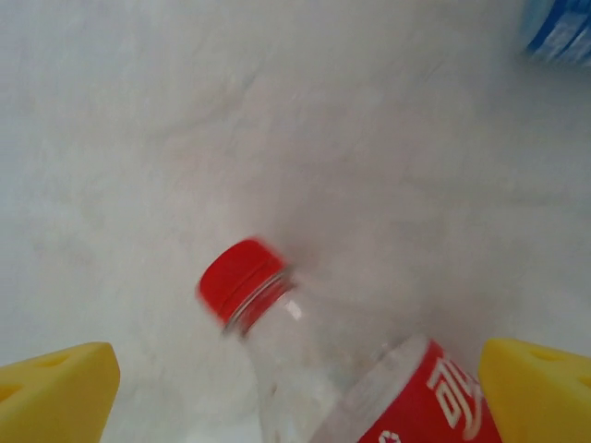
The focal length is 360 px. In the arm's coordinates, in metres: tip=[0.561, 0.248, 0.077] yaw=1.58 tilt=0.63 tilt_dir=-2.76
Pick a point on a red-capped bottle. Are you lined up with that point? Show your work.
Red-capped bottle: at (323, 368)
Where the gripper would land if lowered straight down: (332, 326)
Offset right in the picture ≈ -0.004 m
Offset up in the picture ≈ -0.018 m
Picture right, in the arm's axes = (cos(yaw), sin(yaw)) = (cos(1.58), sin(1.58)) = (-0.009, 1.000)
Picture up, in the arm's axes = (-sin(yaw), cos(yaw)) = (-1.000, -0.009)
Move = offset right × picture right + offset up × picture up = -0.004 × (-0.009, 1.000) + (-0.018) × (-1.000, -0.009) = (0.018, -0.004) m
Goal = tip + move = (0.561, 0.248) + (0.018, -0.004) = (0.579, 0.244) m
Length of the move = √(0.018² + (-0.004)²) = 0.018 m
Lined up (within 0.02 m)? 0.018 < 0.02, so yes
